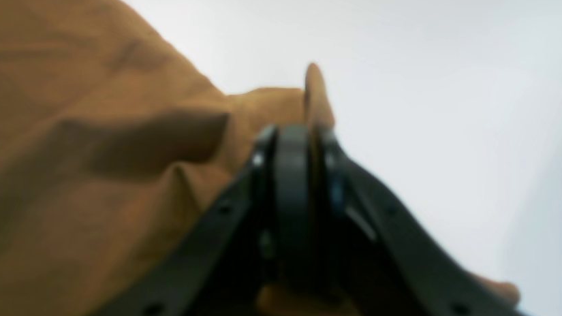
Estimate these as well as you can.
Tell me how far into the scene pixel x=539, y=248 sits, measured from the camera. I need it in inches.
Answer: 7.8 inches
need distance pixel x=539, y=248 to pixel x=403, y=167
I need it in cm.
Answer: 9.0 centimetres
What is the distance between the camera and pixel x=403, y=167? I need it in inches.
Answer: 8.2 inches
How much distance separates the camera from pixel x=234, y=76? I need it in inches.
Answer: 8.7 inches
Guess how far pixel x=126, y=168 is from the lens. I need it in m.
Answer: 0.173 metres
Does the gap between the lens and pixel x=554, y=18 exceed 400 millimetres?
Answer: no
